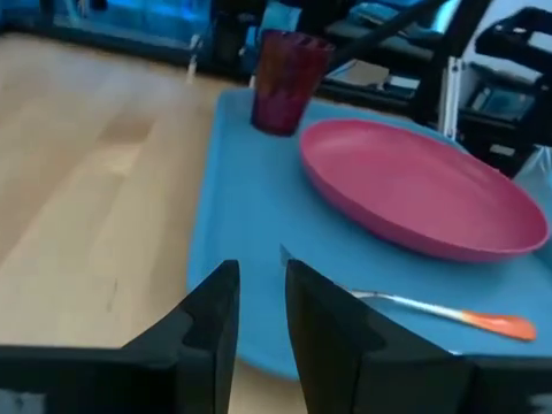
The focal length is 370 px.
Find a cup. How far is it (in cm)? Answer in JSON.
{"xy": [296, 53], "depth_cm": 41.8}
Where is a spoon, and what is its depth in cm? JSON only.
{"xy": [507, 326], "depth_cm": 27.5}
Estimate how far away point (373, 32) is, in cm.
62.9
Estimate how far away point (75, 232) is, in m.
0.274
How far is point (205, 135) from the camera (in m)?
0.452
